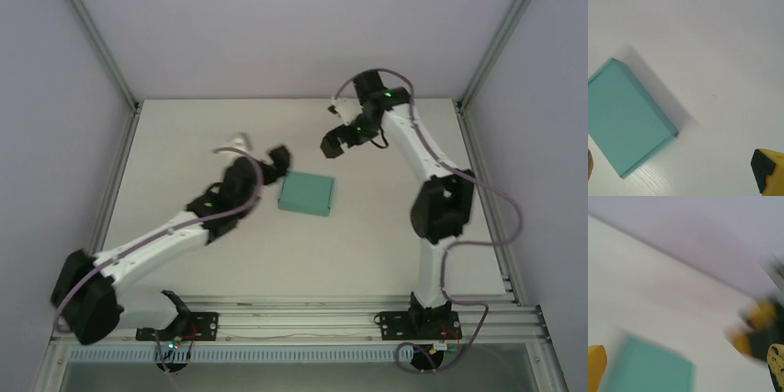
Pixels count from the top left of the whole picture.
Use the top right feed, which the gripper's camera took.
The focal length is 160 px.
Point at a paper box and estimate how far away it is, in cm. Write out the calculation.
Position in the image: (620, 118)
Opposite edges: (589, 78), (650, 155)
Apparent size = √((650 − 589)² + (155 − 78)²) = 98 px
True size ≈ 14.6 cm
Distance from the camera = focal length × true size ÷ apparent size = 160 × 14.6 ÷ 98 = 23.8 cm
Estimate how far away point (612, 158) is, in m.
0.229
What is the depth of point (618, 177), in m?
0.278
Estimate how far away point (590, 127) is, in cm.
23.7
